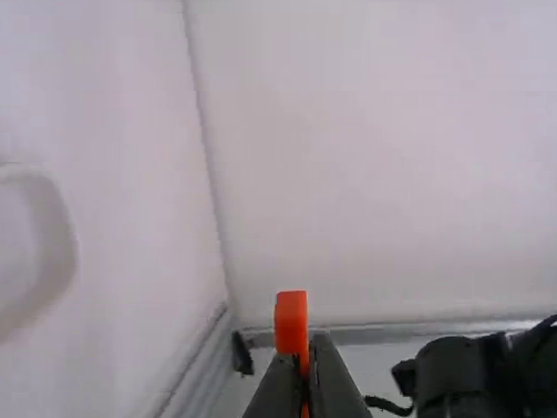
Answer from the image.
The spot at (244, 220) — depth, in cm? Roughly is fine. 99 cm
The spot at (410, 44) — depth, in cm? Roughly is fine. 84 cm
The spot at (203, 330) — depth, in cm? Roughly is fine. 88 cm
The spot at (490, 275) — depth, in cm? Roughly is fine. 93 cm
